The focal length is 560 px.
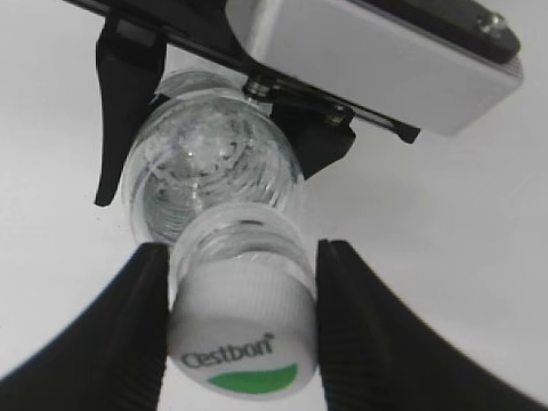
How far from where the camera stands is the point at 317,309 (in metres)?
0.118

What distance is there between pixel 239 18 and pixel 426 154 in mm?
198

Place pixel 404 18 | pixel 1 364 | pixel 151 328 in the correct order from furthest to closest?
pixel 1 364
pixel 404 18
pixel 151 328

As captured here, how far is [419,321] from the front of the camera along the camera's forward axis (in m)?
0.090

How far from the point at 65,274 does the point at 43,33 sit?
0.394ft

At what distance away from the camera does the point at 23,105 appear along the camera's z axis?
26.5 cm

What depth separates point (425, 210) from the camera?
0.308 m

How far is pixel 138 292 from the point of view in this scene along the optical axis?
95mm

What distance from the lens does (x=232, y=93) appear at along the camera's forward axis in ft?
0.620

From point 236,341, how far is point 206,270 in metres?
0.015

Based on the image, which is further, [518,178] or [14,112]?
[518,178]

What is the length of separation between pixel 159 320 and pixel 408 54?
0.259 feet

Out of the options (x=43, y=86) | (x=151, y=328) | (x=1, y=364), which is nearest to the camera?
(x=151, y=328)

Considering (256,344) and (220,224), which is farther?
(220,224)

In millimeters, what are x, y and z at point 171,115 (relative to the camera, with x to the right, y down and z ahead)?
(-33, -29, 176)

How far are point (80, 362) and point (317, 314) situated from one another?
54 millimetres

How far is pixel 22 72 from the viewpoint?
0.858 feet

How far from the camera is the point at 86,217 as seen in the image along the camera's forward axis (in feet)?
0.925

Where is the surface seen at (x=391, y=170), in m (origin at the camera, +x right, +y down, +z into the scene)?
(0.062, -0.019, 0.300)

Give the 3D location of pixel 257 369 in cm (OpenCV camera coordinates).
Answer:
(-0.3, 3.1, 11.0)

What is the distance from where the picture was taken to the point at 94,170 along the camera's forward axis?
10.91 inches

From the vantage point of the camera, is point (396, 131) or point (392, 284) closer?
point (396, 131)

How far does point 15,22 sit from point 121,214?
10.5 centimetres
